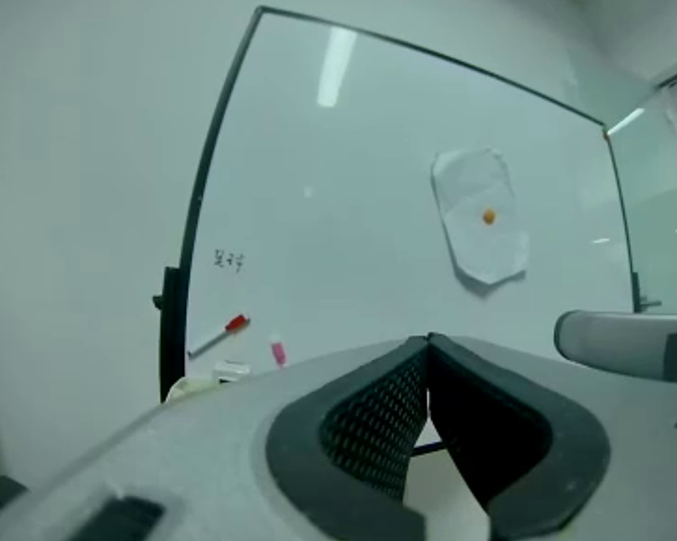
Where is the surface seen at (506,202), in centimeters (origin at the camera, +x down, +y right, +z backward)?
(-14.2, 37.2, -54.2)

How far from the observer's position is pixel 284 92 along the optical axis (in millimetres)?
477

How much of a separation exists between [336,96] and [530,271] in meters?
0.576

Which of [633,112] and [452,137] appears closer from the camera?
[452,137]

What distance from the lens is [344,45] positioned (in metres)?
0.495

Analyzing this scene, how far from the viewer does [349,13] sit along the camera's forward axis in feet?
2.743

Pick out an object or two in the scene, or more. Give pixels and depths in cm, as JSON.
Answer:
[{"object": "box", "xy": [215, 374], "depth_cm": 45.9}]

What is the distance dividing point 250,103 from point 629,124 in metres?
1.530

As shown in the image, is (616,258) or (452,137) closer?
(452,137)

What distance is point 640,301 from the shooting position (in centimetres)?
63.5

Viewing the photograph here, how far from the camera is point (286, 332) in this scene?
0.476 metres

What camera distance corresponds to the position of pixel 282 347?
1.554ft

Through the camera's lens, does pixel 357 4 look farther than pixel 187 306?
Yes

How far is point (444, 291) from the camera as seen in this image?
1.694ft

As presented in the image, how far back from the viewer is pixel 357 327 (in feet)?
1.614

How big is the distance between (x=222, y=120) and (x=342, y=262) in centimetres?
33.0

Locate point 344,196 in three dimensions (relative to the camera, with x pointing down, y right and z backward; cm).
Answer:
(-12.9, 0.7, -49.3)

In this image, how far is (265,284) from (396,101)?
439 millimetres
